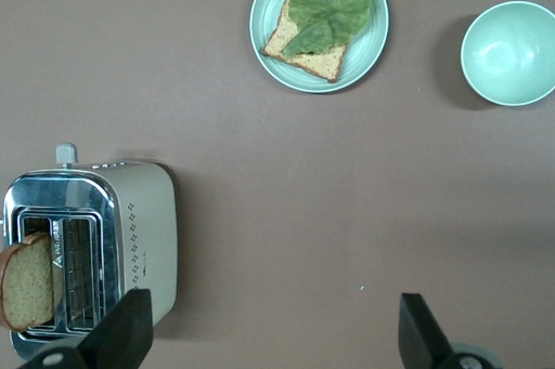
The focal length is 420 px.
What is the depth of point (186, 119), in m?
0.657
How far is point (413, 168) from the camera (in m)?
0.616
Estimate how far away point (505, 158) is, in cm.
59.9
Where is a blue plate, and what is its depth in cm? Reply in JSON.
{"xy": [365, 49], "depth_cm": 60.6}
